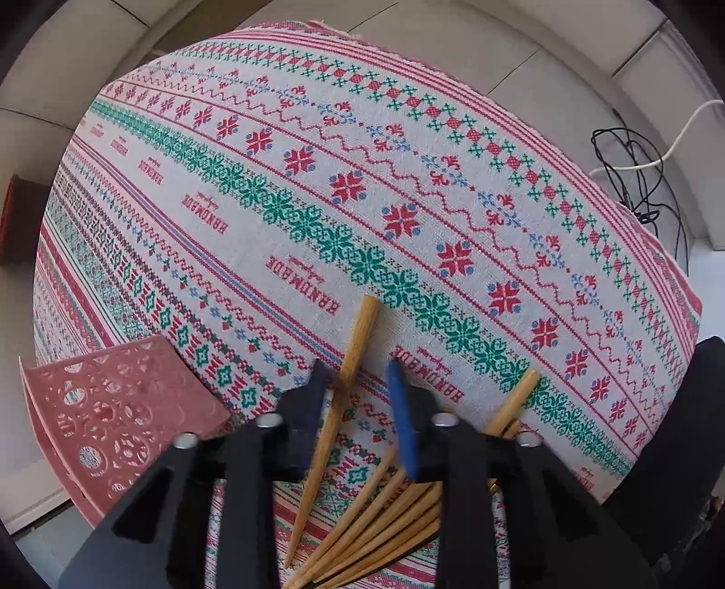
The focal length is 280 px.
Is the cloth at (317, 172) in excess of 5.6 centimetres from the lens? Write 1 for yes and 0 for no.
1
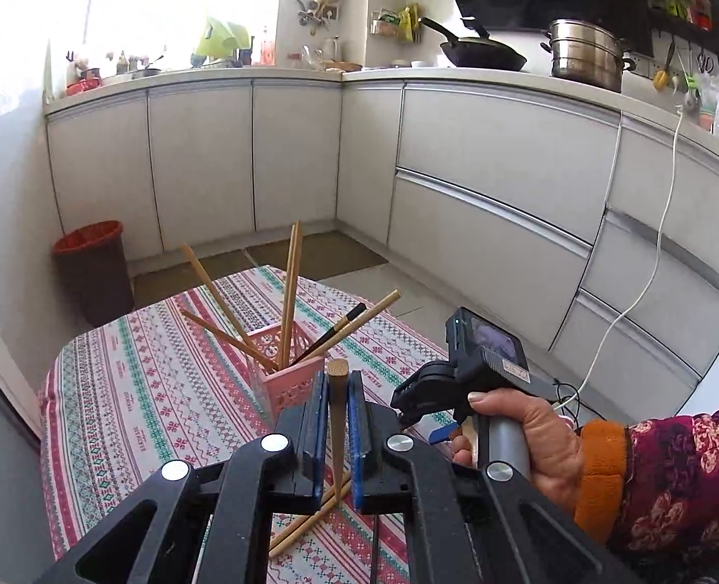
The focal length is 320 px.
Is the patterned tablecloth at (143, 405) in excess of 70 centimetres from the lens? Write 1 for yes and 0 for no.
0
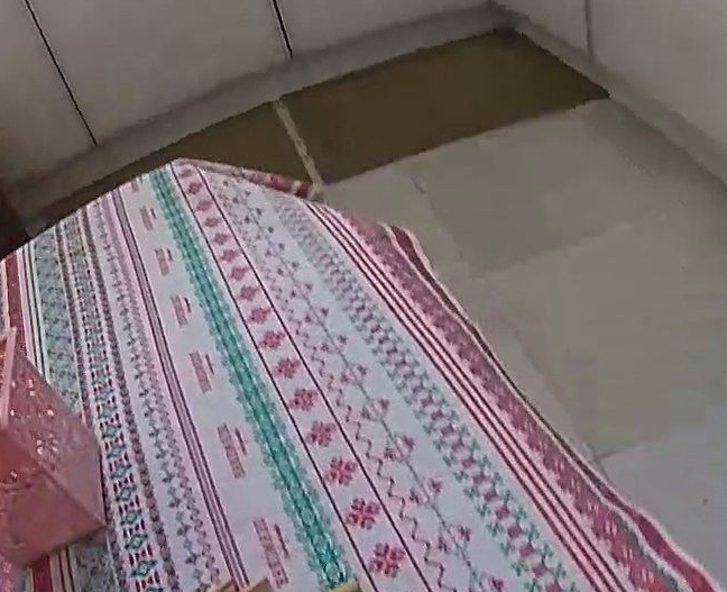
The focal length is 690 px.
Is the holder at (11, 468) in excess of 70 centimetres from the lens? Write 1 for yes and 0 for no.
0
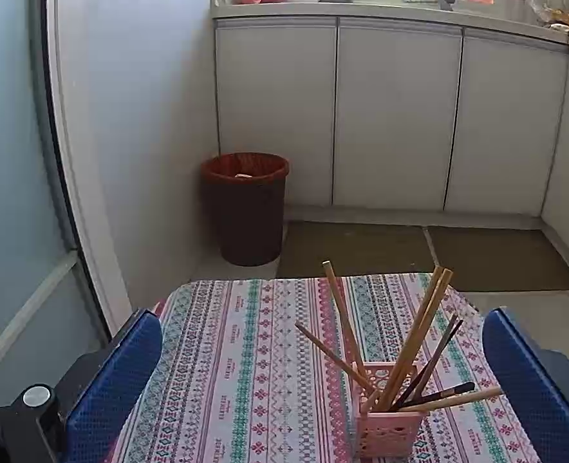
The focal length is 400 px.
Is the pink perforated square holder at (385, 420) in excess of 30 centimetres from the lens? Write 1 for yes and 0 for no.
1
